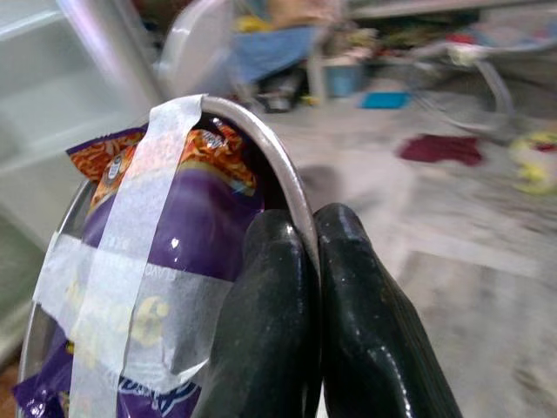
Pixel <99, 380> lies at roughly 0.105 m from the camera.
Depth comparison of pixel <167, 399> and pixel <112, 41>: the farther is pixel <112, 41>.
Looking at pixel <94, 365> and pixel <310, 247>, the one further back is pixel <94, 365>.
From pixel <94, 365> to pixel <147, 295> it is 0.032 m.
